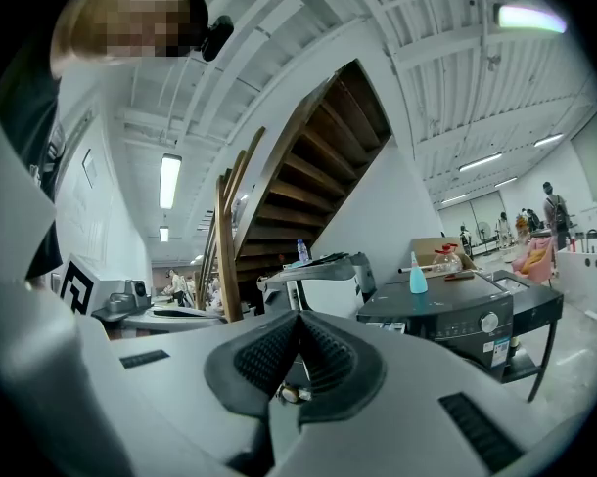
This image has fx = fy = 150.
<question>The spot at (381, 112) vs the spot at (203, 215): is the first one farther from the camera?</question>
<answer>No</answer>
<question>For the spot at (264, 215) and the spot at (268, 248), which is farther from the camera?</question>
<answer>spot at (268, 248)</answer>
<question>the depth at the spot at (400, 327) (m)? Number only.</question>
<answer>0.42</answer>
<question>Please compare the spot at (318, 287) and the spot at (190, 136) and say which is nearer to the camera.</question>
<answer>spot at (318, 287)</answer>
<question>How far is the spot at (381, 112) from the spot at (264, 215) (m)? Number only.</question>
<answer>1.84</answer>
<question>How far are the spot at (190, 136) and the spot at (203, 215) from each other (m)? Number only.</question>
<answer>2.23</answer>
